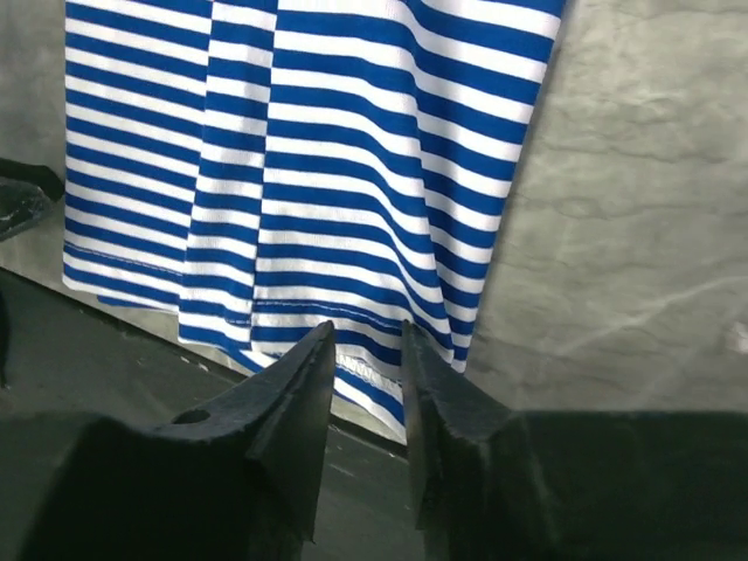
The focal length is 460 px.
Right now, the striped fabric at pixel (289, 166) is 5.9 cm from the gripper tips.
